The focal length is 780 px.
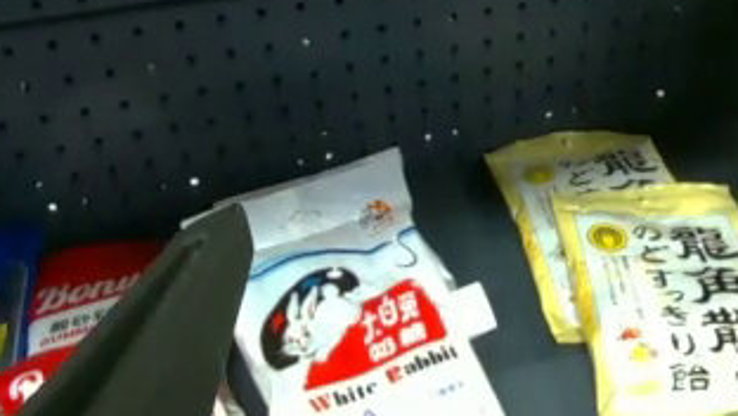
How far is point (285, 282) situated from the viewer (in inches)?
18.41

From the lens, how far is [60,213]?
22.33 inches

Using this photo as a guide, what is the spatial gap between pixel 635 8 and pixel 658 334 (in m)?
0.242

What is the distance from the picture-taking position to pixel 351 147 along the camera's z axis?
1.890ft

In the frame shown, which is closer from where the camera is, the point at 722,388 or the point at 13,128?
the point at 722,388

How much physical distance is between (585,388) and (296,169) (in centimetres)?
26.0

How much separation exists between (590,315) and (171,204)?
11.96 inches

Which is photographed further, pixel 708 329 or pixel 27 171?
pixel 27 171

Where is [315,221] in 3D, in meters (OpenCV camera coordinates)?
(-0.031, 0.009, 0.501)

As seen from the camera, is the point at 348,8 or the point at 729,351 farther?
the point at 348,8

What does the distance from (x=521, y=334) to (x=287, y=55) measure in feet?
0.768

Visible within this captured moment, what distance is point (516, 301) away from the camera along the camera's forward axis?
0.497m

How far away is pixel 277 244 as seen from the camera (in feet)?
1.617

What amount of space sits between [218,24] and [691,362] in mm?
350

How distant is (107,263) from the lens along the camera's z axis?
561 millimetres

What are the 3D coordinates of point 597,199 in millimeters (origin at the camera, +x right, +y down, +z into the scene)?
(159, -6, 524)

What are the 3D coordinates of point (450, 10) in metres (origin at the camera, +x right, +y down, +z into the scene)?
(0.056, -0.130, 0.522)

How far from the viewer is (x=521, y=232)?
531 mm

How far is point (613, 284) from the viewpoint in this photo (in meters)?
0.463

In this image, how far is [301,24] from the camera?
51.3cm

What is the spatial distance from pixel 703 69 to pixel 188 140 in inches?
15.16
